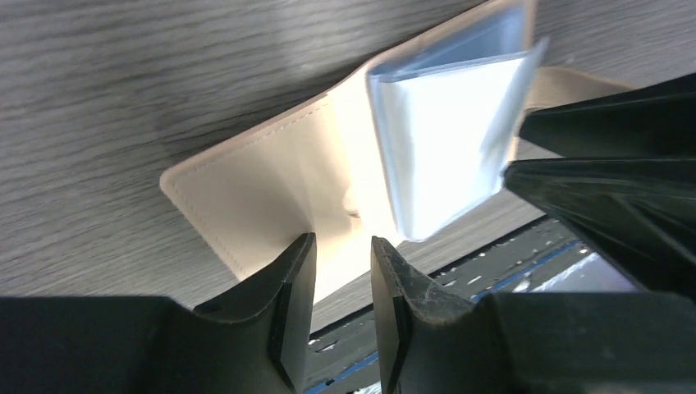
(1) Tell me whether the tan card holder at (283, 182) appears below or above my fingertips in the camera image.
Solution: The tan card holder at (283, 182) appears above the fingertips in the camera image.
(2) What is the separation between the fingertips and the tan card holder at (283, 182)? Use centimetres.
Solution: It's 3.5 centimeters.
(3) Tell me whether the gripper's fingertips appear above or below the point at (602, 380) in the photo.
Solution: The gripper's fingertips appear above the point at (602, 380) in the photo.
